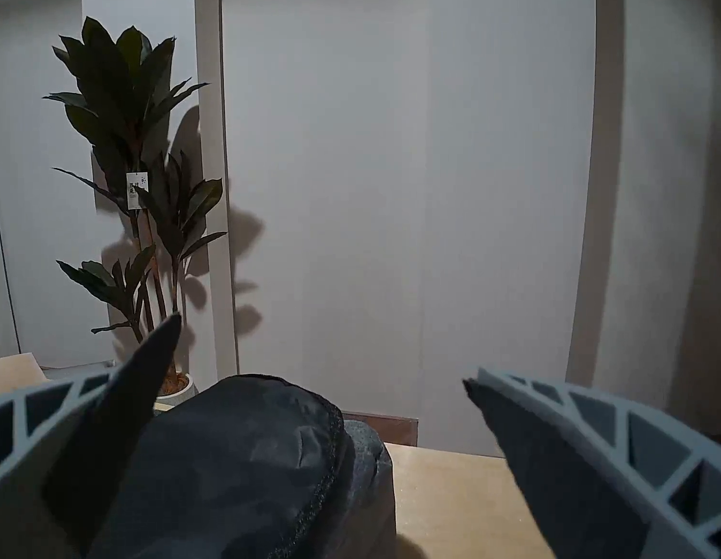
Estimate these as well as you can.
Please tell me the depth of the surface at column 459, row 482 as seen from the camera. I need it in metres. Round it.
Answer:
About 0.6 m.
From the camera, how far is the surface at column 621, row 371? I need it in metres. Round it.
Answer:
About 1.8 m.
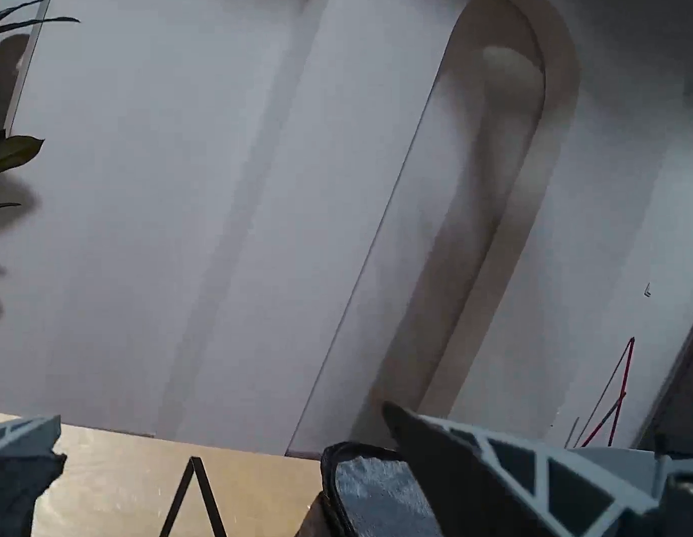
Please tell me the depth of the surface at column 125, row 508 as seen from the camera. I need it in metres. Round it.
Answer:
About 0.4 m.
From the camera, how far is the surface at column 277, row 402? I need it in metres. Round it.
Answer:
About 1.9 m.
